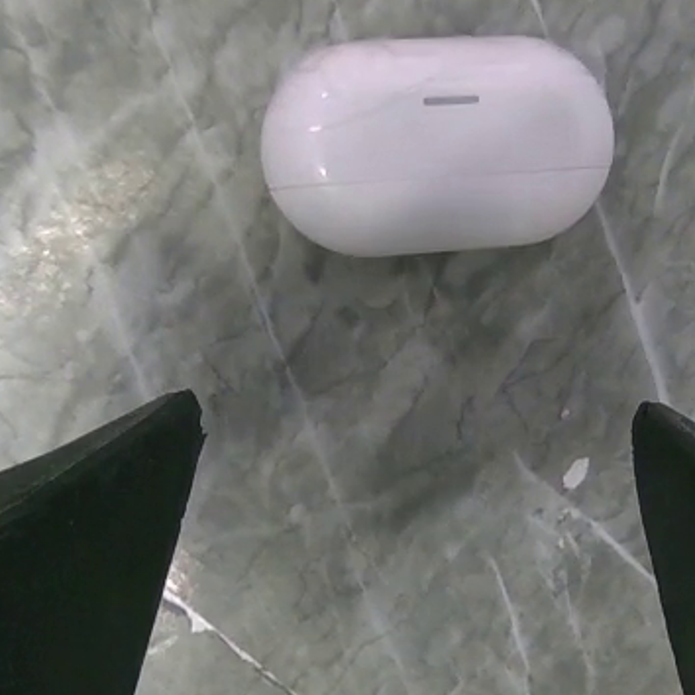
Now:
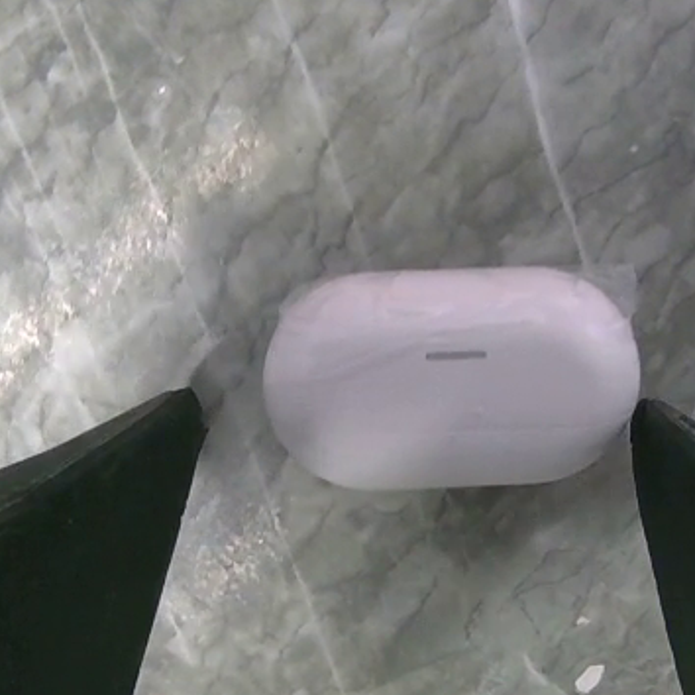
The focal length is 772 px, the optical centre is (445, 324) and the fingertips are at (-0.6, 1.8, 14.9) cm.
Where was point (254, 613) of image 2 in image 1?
[248, 423]
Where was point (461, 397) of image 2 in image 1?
[457, 141]
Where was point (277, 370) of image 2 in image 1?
[278, 121]
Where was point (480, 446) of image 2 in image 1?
[476, 197]
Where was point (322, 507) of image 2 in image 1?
[314, 305]
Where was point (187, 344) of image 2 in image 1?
[174, 137]
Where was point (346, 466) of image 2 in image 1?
[346, 219]
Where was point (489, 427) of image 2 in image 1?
[484, 175]
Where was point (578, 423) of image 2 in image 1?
[563, 167]
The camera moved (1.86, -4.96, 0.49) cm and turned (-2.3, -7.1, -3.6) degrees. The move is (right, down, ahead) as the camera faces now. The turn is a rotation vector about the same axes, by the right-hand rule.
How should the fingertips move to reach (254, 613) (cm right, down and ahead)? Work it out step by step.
Match in image 1: (248, 423)
Lens distortion: small
Without the rotation = (248, 423) rotated by (2.3, 7.1, 3.6) degrees = (343, 380)
Parallax in y = 380 − 613 = -233 px
Pixels from centre = 380 − 324 = 56 px
Depth = (focal length × move down − pixels from centre × move ahead) ÷ parallax = (772 × (-4.96) − 56 × 0.49) ÷ (-233) = (-3829.12 − 27.44) ÷ (-233) = -3856.56 ÷ (-233) = 16.6 cm
Right of the camera = (x − centre x) × depth ÷ focal length = (254 − 445) × 16.6 ÷ 772 = -4.1 cm
Down from the camera = (y − centre y) × depth ÷ focal length = (613 − 324) × 16.6 ÷ 772 = 6.2 cm
Offset = (right, down, depth) − fingertips = (-4.1, 6.2, 16.6) − (-0.6, 1.8, 14.9) = (-3.5, 4.4, 1.7) cm
Between the fingers? no
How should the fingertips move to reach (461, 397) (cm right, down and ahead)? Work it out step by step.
Match in image 1: (457, 141)
Lens distortion: small
Without the rotation = (457, 141) rotated by (2.3, 7.1, 3.6) degrees = (567, 110)
Parallax in y = 110 − 397 = -287 px
Pixels from centre = 110 − 324 = -214 px
Depth = (focal length × move down − pixels from centre × move ahead) ÷ parallax = (772 × (-4.96) − (-214) × 0.49) ÷ (-287) = (-3829.12 − (-104.86)) ÷ (-287) = -3724.26 ÷ (-287) = 13.0 cm
Right of the camera = (x − centre x) × depth ÷ focal length = (461 − 445) × 13.0 ÷ 772 = 0.3 cm
Down from the camera = (y − centre y) × depth ÷ focal length = (397 − 324) × 13.0 ÷ 772 = 1.2 cm
Offset = (right, down, depth) − fingertips = (0.3, 1.2, 13.0) − (-0.6, 1.8, 14.9) = (0.9, -0.6, -1.9) cm
Between the fingers? no
